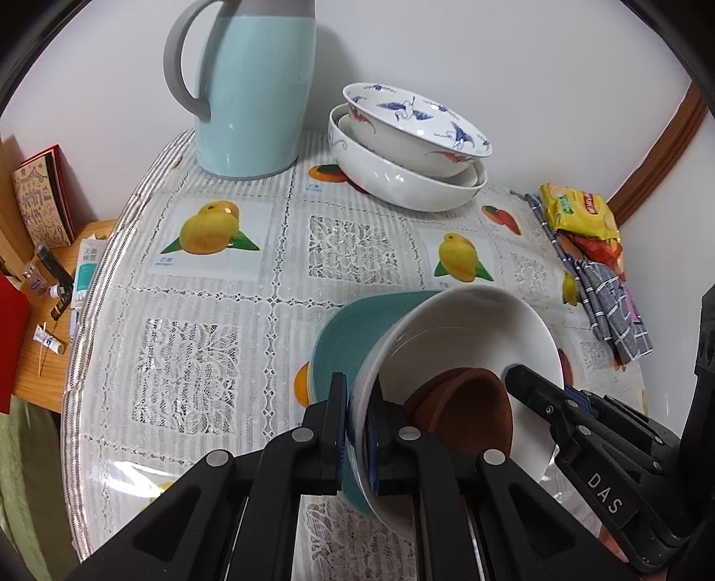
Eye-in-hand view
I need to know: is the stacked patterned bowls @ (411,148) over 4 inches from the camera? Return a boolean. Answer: true
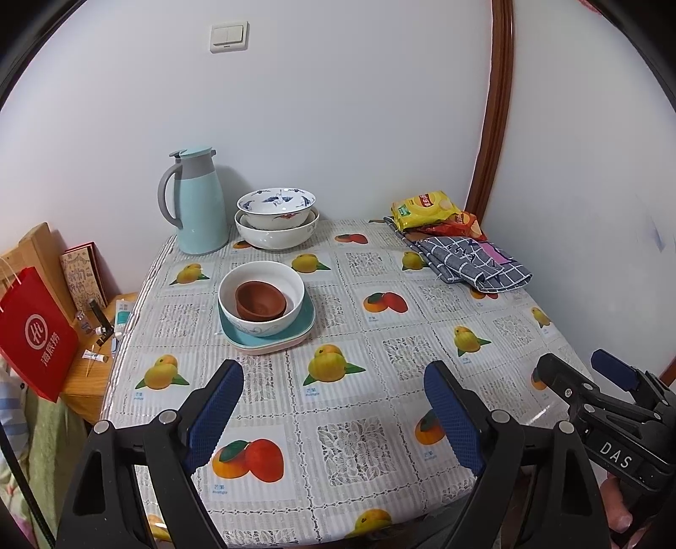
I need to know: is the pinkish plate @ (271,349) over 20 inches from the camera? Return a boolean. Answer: false
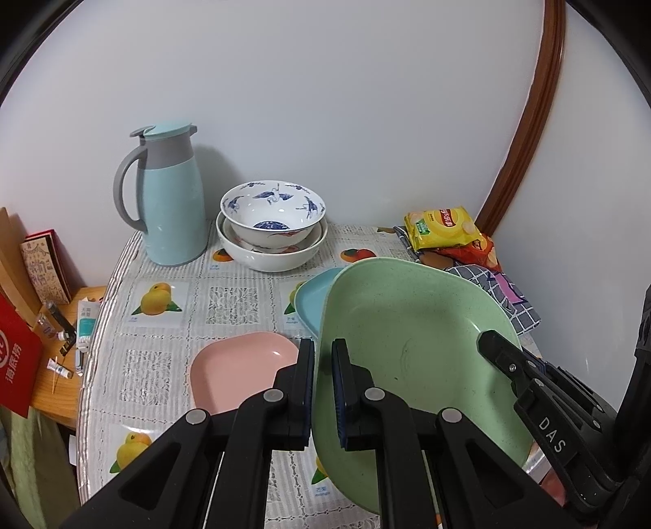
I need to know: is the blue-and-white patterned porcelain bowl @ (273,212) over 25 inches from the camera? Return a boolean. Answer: false
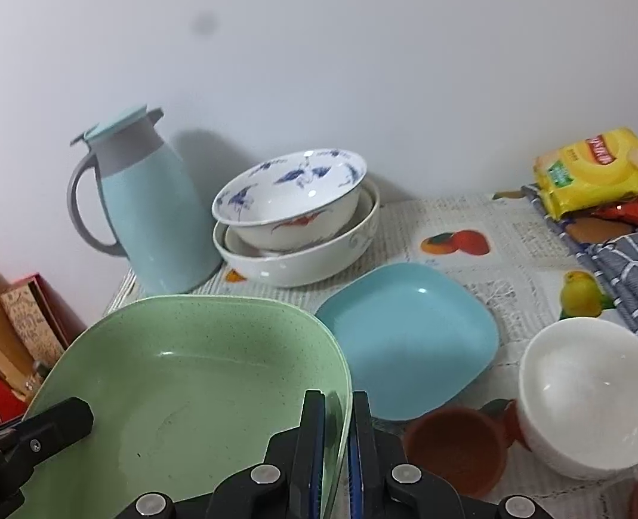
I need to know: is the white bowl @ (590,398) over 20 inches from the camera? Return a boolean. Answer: false
